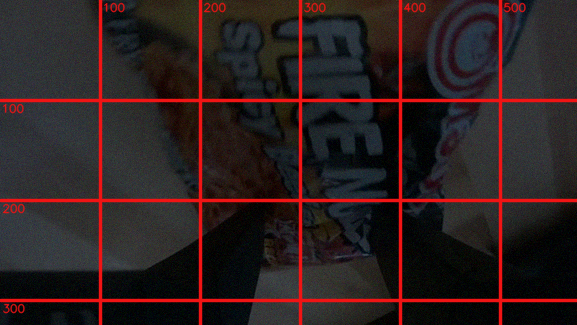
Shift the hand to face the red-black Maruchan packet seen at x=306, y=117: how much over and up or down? Pointing the fingers straight at the red-black Maruchan packet seen at x=306, y=117 calls for a shift of 0.2 inches to the left and 1.6 inches up.
